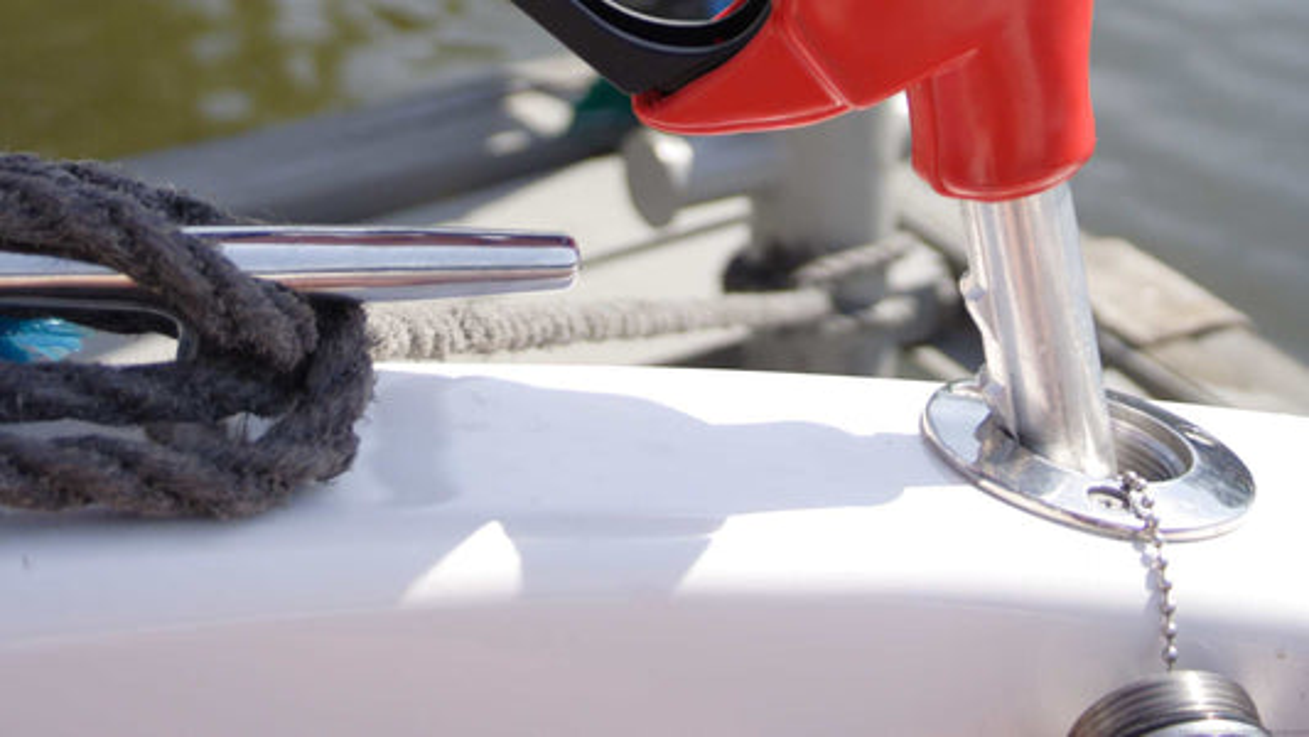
What's the camera depth reading for the chrome deck filler ring at (1091, 499)?
Answer:
0.526m.
I need to know: is the spot at pixel (173, 251) over 0.3m from the camera? Write 1 for yes and 0 for no.
Answer:
1
Looking at this photo, what's the depth of the spot at pixel (976, 187)?
Answer:
0.503m.
Answer this for the image: the spot at pixel (553, 391) closer to the camera than the spot at pixel (273, 568)? Write 1 for yes and 0 for no.
Answer:
0
